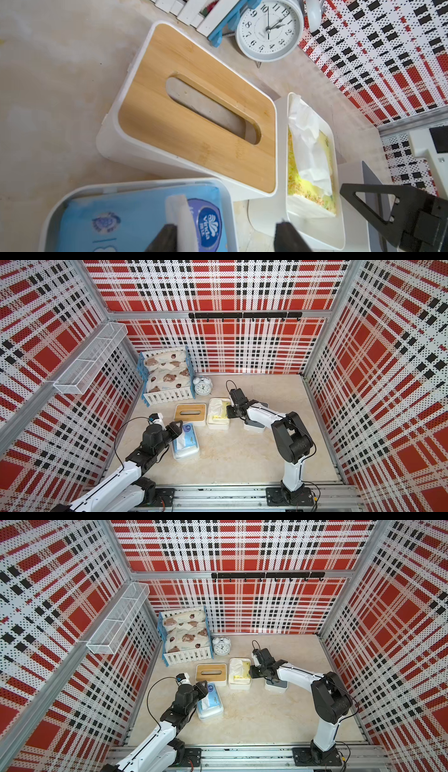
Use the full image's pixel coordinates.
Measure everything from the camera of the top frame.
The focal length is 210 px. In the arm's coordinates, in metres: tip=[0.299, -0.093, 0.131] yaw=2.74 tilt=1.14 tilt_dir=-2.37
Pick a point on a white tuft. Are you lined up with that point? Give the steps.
White tuft: pixel (182, 223)
Where the gripper would land if lowered straight down: (131, 241)
Gap right in the picture ≈ -0.019 m (measured in the arm's xy plane; from this camera angle, the point appears right of the landing spot)
Gap up in the picture ≈ 0.005 m
Picture right, in the arm's axes = (cos(yaw), sin(yaw)) = (cos(2.74), sin(2.74)) = (-0.920, 0.391)
Picture up, in the arm's axes = (-sin(yaw), cos(yaw)) = (-0.391, -0.920)
Move = gap right * picture right + gap up * picture up = -0.019 * (-0.920, 0.391) + 0.005 * (-0.391, -0.920) = (0.016, -0.012) m
New position = tip + move = (0.299, -0.093) + (0.016, -0.012) = (0.315, -0.105) m
Length of the move = sqrt(0.016^2 + (-0.012)^2) = 0.02000 m
Lined up (within 0.02 m)? 0.02000 >= 0.02, so no
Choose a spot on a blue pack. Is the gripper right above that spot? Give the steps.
Blue pack: pixel (129, 243)
Where the gripper would land if lowered straight down: (131, 241)
Gap right in the picture ≈ -0.021 m
Gap up in the picture ≈ -0.001 m
Picture right, in the arm's axes = (cos(yaw), sin(yaw)) = (cos(2.74), sin(2.74)) = (-0.920, 0.391)
Picture up, in the arm's axes = (-sin(yaw), cos(yaw)) = (-0.391, -0.920)
Move = gap right * picture right + gap up * picture up = -0.021 * (-0.920, 0.391) + (-0.001) * (-0.391, -0.920) = (0.020, -0.007) m
New position = tip + move = (0.299, -0.093) + (0.020, -0.007) = (0.319, -0.100) m
Length of the move = sqrt(0.020^2 + (-0.007)^2) = 0.021 m
Lined up (within 0.02 m)? 0.021 >= 0.02, so no
